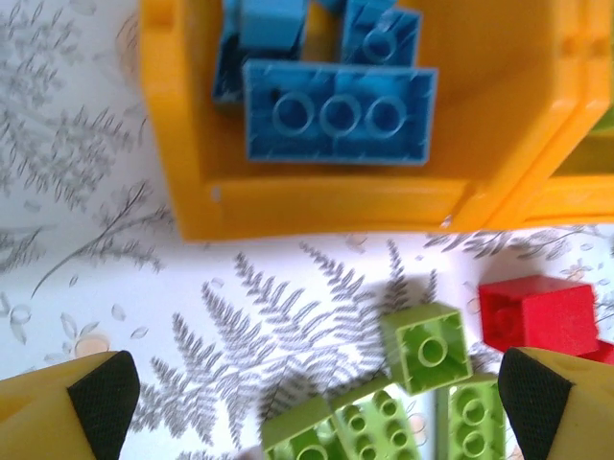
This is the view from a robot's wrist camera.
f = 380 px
Turn this picture upside down. Is the square lime green brick at (427, 347) then on the left or right of the loose red brick at (537, 311)? Answer in JSON.
Answer: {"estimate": "right"}
Which direction, right or left, in the camera's frame, would you tell someone to slide the square lime green brick at (427, 347) so it sits level with the gripper side to side? Answer in JSON.
Answer: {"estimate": "left"}
Which edge of the image, left or right, is the loose red brick at (537, 311) closer to than the gripper is? Answer in JSON.
Answer: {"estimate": "right"}
Suppose the image is rotated 180 degrees. Which of the long blue brick at (336, 115) or the square lime green brick at (427, 347) would end up nearer the bottom edge? Answer in JSON.
Answer: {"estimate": "the long blue brick"}
